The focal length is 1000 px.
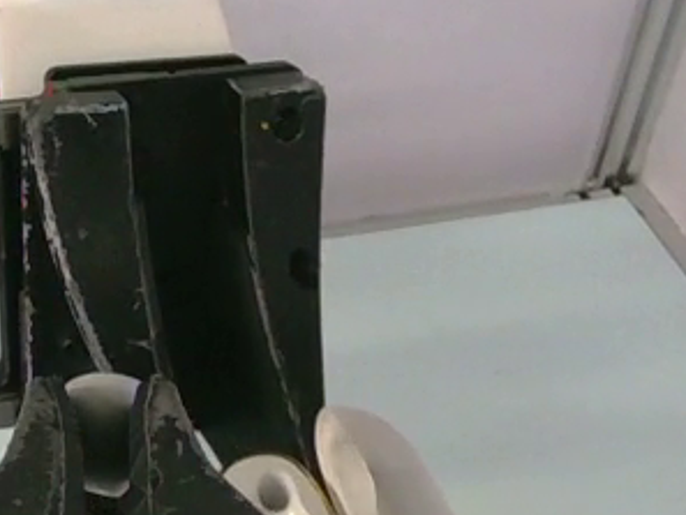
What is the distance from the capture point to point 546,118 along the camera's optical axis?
2.995 ft

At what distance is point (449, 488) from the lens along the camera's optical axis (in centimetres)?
67.4

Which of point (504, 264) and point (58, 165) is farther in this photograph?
point (504, 264)

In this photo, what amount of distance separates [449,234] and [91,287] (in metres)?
0.672

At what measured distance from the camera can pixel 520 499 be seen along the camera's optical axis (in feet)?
2.209

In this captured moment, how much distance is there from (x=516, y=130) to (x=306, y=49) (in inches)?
8.54

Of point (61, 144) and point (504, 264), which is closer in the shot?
point (61, 144)

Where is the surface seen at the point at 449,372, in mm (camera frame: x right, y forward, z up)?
(72, 749, -83)

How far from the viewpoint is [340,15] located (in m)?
0.784

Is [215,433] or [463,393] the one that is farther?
[463,393]

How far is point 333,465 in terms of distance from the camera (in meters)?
0.193

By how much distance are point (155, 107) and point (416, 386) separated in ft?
1.769

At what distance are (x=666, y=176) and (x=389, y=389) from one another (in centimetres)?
33.1

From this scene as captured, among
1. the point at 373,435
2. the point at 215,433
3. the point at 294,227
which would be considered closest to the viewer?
the point at 373,435

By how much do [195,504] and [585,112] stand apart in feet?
2.841

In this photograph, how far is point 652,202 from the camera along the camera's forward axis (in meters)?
0.908

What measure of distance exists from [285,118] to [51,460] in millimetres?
137

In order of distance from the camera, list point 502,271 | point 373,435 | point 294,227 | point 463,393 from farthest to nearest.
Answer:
point 502,271, point 463,393, point 294,227, point 373,435

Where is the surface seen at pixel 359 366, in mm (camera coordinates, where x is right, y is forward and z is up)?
(8, 746, -79)

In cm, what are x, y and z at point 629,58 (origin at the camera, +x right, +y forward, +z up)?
(22.4, 88.3, 16.1)

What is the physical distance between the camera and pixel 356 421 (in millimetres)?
195

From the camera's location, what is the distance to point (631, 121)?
917 millimetres

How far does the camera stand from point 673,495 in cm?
68.8
